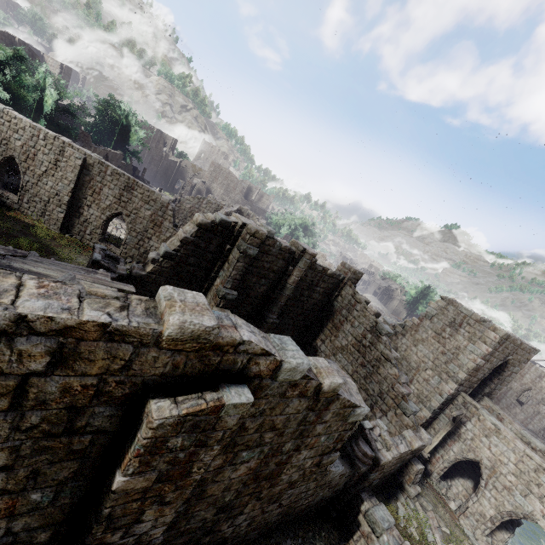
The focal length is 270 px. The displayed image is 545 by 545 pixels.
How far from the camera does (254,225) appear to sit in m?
13.0

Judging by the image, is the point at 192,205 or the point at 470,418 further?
the point at 192,205

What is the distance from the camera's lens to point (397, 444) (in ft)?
40.0

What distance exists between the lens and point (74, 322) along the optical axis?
255cm

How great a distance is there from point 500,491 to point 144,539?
18.7 m

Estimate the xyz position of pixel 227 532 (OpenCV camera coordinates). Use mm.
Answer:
(-1177, 6851, 7176)

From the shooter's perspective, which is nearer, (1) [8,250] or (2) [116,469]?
(2) [116,469]

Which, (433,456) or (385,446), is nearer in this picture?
(385,446)

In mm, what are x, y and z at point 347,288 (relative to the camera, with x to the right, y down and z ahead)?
(5242, 1096, 18953)

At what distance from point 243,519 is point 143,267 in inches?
401

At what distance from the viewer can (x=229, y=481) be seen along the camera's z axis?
573 centimetres

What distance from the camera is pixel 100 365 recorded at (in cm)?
290

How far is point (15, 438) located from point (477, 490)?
21454 mm

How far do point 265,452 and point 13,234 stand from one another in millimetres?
21560

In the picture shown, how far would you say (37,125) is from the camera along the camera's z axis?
19.6 m

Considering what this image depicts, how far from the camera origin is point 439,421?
695 inches

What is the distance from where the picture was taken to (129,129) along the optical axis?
4159 cm

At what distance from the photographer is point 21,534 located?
3646 millimetres

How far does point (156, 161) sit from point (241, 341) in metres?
78.5

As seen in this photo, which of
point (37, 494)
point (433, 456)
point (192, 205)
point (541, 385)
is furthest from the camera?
point (541, 385)

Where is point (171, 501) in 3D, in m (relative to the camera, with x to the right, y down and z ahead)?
(-1.57, 3.57, 4.23)

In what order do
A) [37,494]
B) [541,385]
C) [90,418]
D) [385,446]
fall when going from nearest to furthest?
[90,418], [37,494], [385,446], [541,385]

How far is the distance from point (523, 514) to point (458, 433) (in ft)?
13.0
